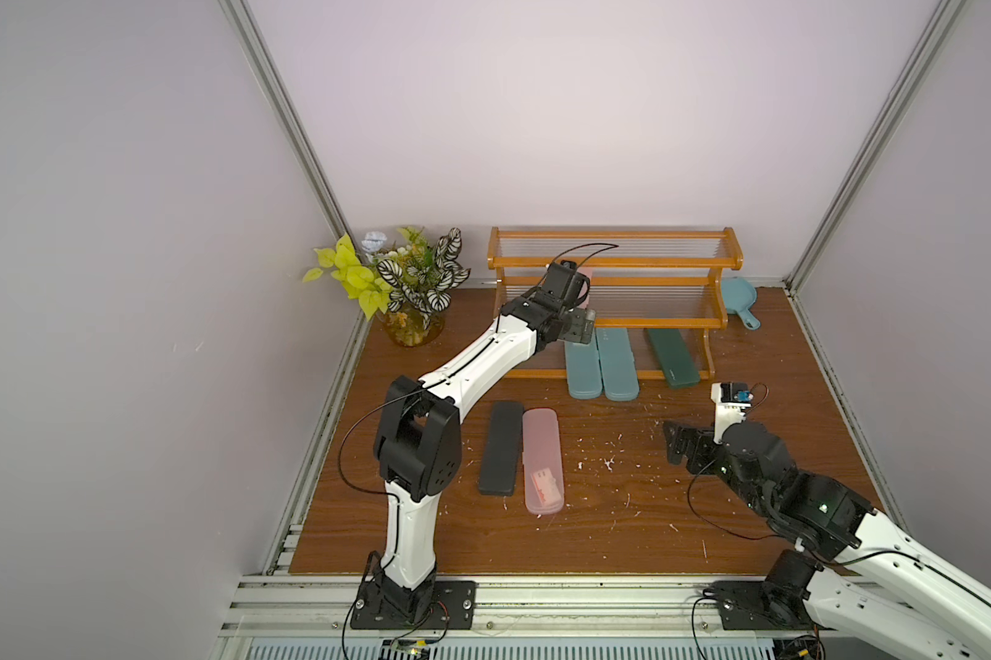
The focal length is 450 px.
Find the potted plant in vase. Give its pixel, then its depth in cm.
(404, 282), 87.9 cm
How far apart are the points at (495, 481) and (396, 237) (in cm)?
57.0
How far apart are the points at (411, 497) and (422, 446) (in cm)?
7.7
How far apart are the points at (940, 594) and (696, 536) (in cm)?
41.3
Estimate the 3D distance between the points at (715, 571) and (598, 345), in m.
0.506
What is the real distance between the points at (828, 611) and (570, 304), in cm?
55.7
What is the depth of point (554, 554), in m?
0.806
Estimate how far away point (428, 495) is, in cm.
54.3
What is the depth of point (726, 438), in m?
0.568
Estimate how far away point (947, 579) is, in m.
0.454
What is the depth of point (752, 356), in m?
1.085
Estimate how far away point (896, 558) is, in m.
0.471
